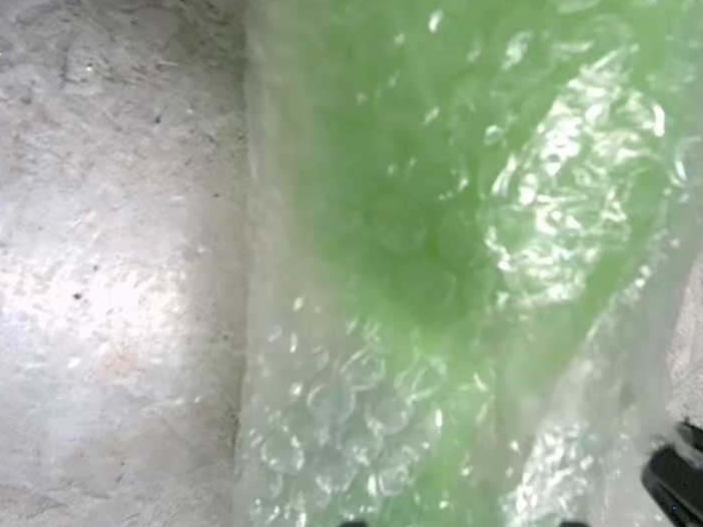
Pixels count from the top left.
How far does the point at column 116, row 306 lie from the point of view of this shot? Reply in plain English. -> The point at column 116, row 306 has a depth from the camera of 16.9cm.
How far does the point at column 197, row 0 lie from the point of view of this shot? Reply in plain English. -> The point at column 197, row 0 has a depth from the camera of 14.4cm.
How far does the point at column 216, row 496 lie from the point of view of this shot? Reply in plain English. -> The point at column 216, row 496 has a depth from the camera of 20.6cm.
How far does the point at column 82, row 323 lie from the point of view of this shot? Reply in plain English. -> The point at column 82, row 323 has a depth from the camera of 16.8cm.
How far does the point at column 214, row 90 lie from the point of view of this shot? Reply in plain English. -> The point at column 214, row 90 has a depth from the camera of 15.4cm.
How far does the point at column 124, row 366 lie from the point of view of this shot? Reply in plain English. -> The point at column 124, row 366 has a depth from the camera of 17.7cm.
